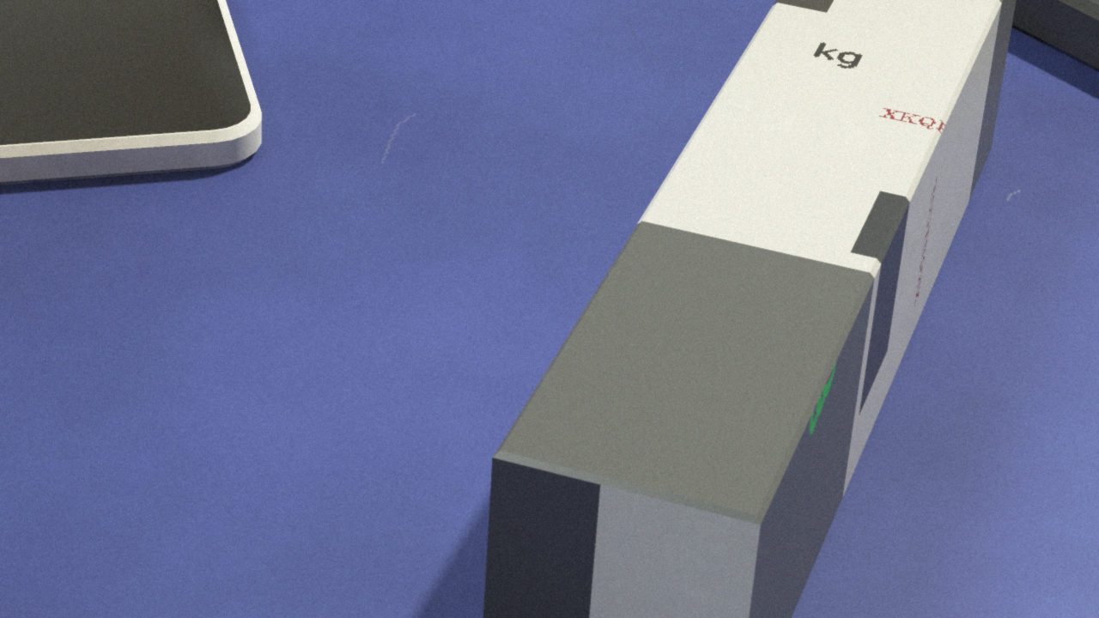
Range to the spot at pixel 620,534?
approx. 36.8 cm

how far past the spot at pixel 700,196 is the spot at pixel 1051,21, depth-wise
approx. 13.7 cm

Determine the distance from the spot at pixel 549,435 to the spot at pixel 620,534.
approx. 1.7 cm

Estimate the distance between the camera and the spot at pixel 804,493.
approx. 39.2 cm

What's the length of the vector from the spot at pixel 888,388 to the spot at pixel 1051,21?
approx. 13.6 cm

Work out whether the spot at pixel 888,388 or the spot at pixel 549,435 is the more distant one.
the spot at pixel 888,388

